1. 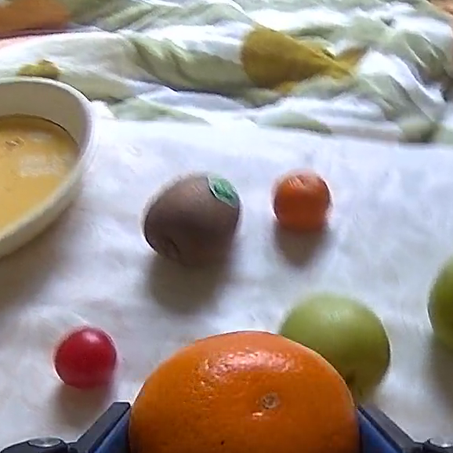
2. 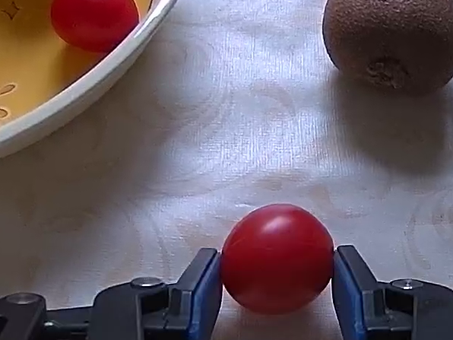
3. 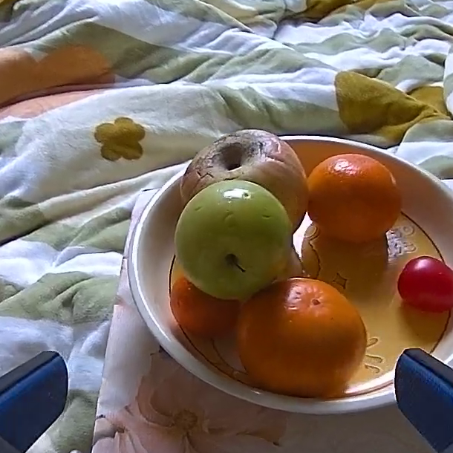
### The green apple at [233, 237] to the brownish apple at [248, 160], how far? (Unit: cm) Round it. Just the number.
7

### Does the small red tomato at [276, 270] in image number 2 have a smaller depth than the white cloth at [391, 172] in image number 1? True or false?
true

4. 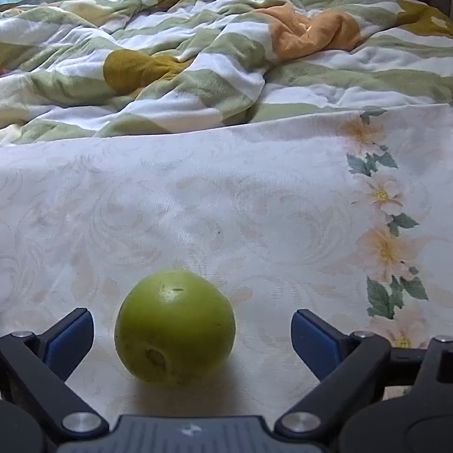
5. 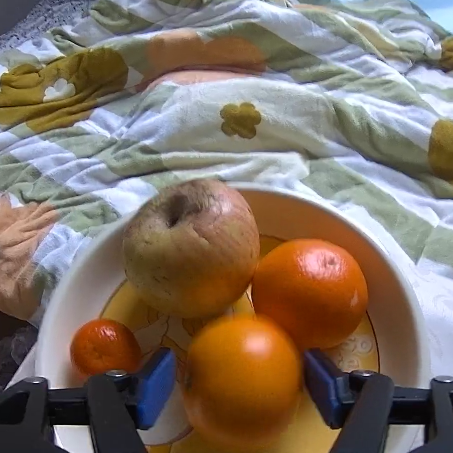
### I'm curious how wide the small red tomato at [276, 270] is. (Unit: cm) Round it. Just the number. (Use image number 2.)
3

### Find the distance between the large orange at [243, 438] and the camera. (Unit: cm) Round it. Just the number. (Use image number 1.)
11

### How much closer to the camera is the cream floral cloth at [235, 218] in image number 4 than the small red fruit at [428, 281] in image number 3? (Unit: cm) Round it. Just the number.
6

